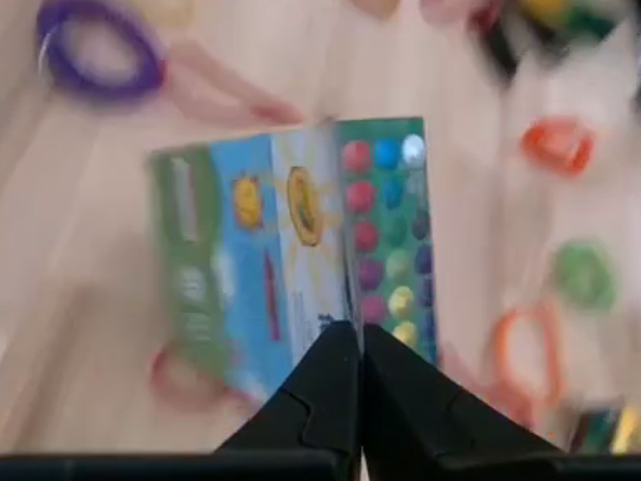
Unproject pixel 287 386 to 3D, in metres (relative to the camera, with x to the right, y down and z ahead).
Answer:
(-0.005, 0.021, 0.076)

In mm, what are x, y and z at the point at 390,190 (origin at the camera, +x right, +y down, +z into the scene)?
(14, -10, 111)

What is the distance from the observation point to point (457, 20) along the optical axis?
393 mm

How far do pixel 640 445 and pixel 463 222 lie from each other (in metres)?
0.154

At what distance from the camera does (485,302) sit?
1.003 feet

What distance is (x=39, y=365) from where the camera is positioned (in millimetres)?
176

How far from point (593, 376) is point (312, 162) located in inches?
11.79

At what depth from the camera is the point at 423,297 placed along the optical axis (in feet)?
0.376

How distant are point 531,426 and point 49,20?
30.4 centimetres

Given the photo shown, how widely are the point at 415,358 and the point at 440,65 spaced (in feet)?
1.031

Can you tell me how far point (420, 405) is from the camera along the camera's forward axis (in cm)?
7.0

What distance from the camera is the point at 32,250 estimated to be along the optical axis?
188 millimetres

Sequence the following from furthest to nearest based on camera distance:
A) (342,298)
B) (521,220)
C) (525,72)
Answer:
(525,72), (521,220), (342,298)

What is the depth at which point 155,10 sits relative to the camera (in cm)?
25.4

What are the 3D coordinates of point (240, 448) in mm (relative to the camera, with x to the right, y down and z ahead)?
(-9, 23, 60)

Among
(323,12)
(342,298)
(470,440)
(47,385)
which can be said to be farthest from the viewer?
(323,12)

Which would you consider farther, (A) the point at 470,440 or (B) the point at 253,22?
(B) the point at 253,22

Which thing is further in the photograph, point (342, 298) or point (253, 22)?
point (253, 22)

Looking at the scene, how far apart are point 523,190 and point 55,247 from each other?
0.952 ft

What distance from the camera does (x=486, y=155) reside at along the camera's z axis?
35.6 cm

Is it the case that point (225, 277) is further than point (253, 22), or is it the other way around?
point (253, 22)

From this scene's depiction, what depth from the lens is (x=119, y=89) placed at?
227 millimetres

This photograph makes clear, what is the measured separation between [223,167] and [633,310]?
0.359 metres
